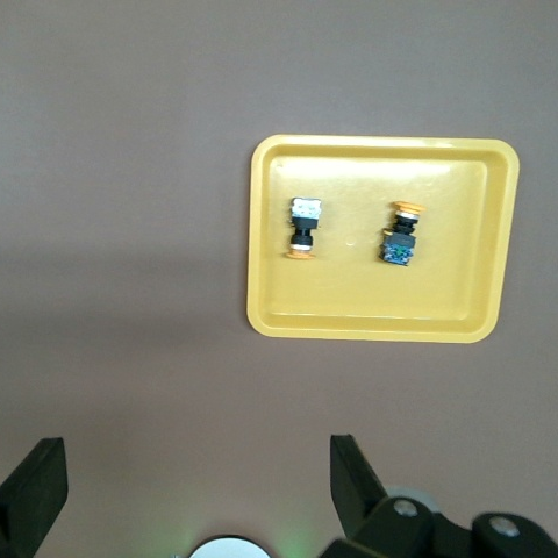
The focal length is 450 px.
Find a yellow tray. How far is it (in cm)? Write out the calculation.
Position in the image: (343, 293)
Endpoints: (250, 234), (507, 242)
Size in pixels = √((507 − 250)² + (242 − 234)²) = 257 px
Real size ≈ 33.0 cm
Depth = focal length × real size ÷ size in pixels = 450 × 33.0 ÷ 257 = 57.8 cm
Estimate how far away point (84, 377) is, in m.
0.666
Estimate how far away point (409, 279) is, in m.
0.615
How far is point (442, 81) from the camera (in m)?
0.563
